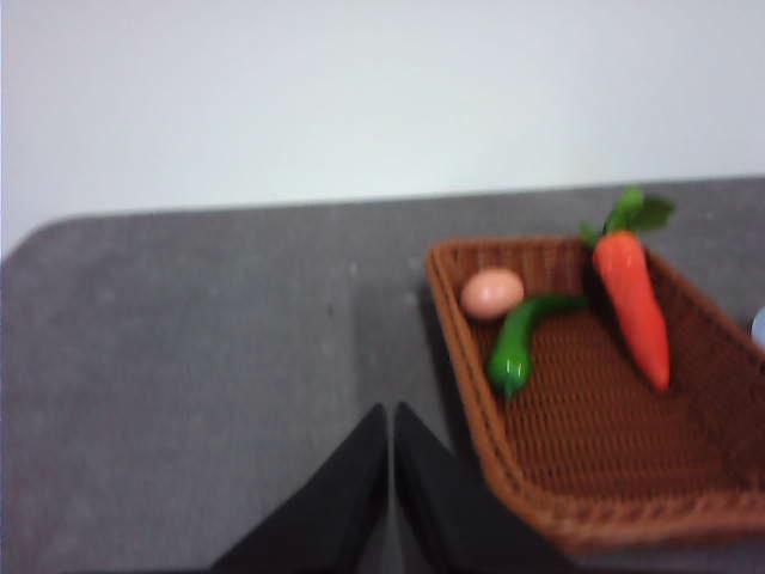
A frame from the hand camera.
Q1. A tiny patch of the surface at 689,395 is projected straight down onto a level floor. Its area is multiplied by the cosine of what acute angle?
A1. 60 degrees

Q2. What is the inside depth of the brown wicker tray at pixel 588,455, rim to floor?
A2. 57 millimeters

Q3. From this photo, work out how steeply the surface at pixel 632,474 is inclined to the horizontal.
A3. 3 degrees

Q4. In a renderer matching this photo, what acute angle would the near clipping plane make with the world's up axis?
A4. 29 degrees

